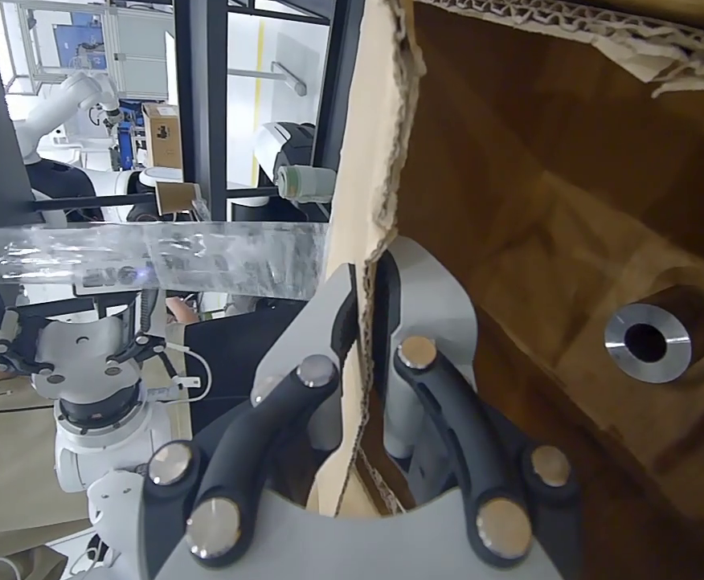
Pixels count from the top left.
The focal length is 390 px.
Please compute the straight-line distance between the metal cylinder @ (664, 328) and the spot at (699, 54).
[1] 77 millimetres
[2] 42 millimetres
[3] 142 millimetres
[4] 259 millimetres
-> [3] 142 millimetres
I need the actual distance from the spot at (263, 492) to the spot at (505, 390), not the on-screen one.
[1] 1543 millimetres
[2] 826 millimetres
[3] 236 millimetres
[4] 442 millimetres
-> [3] 236 millimetres
how about the metal cylinder @ (664, 328), is it farther than 220 millimetres from the camera
[1] Yes
[2] No
-> [2] No
How far away does the spot at (699, 54) sit from the point where this was shot?
[1] 123 millimetres
[2] 61 millimetres
-> [2] 61 millimetres
How far does the camera sit from the spot at (644, 143)?
[1] 39 millimetres
[2] 188 millimetres
[3] 86 millimetres
[4] 411 millimetres
-> [2] 188 millimetres
